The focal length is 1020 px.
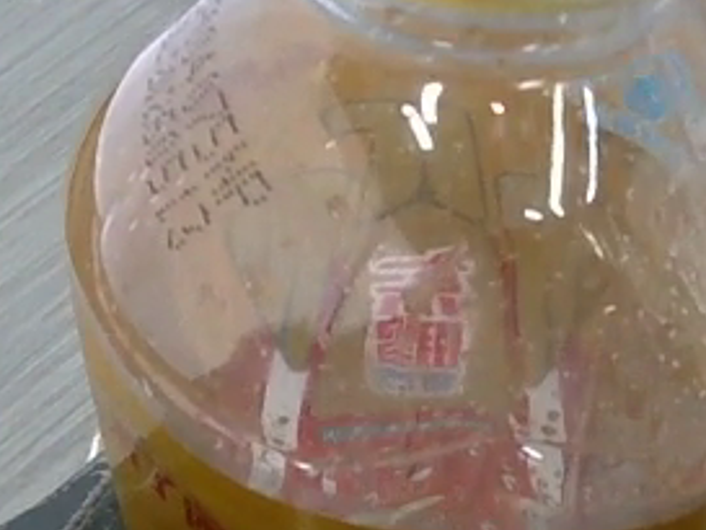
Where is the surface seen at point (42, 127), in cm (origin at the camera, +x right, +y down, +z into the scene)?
(-13.2, -5.8, 44.6)

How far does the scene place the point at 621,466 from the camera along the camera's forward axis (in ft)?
0.246

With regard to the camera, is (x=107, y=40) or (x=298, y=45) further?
(x=107, y=40)

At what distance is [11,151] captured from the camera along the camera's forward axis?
17.41 inches

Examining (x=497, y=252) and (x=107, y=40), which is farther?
(x=107, y=40)

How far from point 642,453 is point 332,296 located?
26 mm

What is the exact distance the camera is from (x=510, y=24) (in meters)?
0.071

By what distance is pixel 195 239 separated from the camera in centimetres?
7.9

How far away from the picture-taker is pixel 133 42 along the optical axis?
18.21 inches

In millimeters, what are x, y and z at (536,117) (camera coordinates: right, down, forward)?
(13, -11, 74)

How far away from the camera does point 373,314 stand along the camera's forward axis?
0.074 metres

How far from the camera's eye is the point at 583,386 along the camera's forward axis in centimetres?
7.5

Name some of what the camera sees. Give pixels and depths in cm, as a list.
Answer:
- amber bottle (417, 427): 7.4 cm

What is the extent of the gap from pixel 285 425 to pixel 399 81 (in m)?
0.026

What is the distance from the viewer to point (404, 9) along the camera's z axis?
7.2cm

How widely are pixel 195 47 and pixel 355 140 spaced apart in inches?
0.70

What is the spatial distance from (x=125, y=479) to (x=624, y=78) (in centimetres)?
5.5
